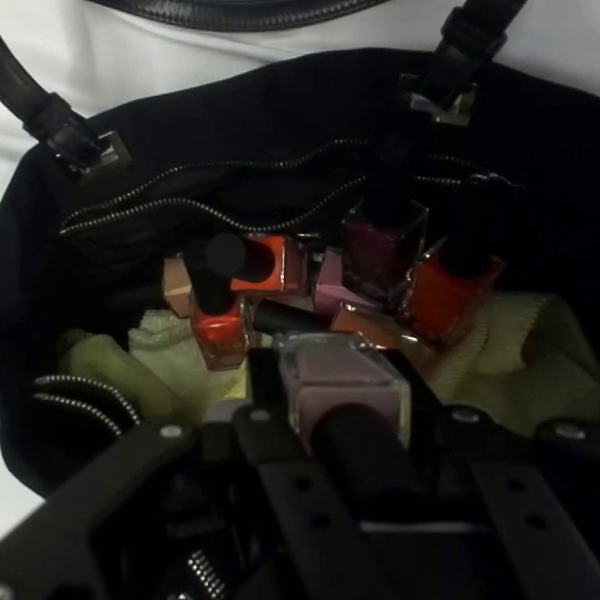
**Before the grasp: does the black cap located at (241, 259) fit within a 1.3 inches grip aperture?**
Yes

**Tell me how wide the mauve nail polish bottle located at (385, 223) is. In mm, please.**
31 millimetres

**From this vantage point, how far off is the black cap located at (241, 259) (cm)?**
24.7 centimetres

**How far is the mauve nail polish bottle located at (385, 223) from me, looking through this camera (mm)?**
240 millimetres

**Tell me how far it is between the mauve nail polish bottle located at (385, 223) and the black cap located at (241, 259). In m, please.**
0.058 metres

